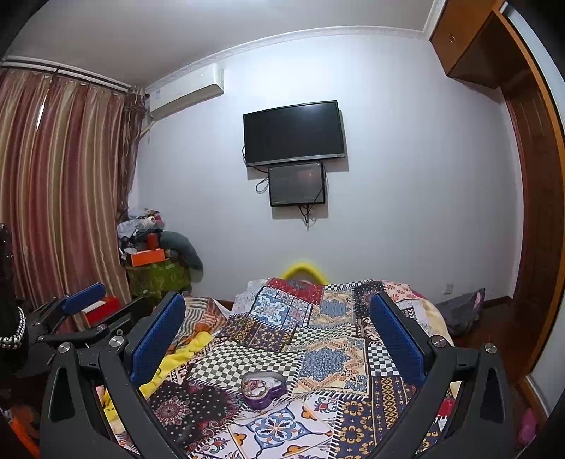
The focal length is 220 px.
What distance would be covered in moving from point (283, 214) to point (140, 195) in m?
1.570

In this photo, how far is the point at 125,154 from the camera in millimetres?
1724

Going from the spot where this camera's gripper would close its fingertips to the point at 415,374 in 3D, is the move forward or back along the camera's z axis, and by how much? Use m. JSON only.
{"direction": "back", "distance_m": 0.072}

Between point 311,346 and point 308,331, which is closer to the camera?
point 311,346

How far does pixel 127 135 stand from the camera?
5.554ft

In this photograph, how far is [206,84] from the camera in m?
1.495

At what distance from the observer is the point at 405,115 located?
4.034 feet

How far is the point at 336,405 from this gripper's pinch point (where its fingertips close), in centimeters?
34.4

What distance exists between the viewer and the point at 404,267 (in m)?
1.398

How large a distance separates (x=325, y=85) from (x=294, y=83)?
0.799 ft

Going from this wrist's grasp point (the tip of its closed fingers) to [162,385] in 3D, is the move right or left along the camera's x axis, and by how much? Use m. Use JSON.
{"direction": "left", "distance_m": 0.293}

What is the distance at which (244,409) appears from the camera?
0.341 metres

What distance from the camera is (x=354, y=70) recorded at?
1.269 m

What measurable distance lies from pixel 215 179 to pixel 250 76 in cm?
96.2

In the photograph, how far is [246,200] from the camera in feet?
5.481

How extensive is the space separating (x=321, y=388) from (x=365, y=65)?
1.961 meters

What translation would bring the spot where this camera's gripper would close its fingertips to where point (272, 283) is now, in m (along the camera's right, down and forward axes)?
(-0.015, 0.181, 0.805)

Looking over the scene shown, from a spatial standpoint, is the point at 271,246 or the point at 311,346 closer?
the point at 311,346

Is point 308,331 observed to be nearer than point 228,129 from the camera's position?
Yes

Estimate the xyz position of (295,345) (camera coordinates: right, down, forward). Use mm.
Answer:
(60, 342, 606)

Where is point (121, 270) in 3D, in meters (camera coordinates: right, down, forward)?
(-1.340, 0.321, 1.541)

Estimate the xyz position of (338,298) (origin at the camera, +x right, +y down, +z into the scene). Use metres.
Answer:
(0.276, 0.283, 0.893)

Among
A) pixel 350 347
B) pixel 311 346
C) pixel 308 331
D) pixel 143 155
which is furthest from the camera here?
pixel 143 155

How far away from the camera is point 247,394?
1.176 feet

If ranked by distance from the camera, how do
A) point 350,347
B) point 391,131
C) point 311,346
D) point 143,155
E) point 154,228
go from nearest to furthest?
point 350,347, point 311,346, point 391,131, point 154,228, point 143,155

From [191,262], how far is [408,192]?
5.960 ft

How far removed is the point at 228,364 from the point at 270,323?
24.7 centimetres
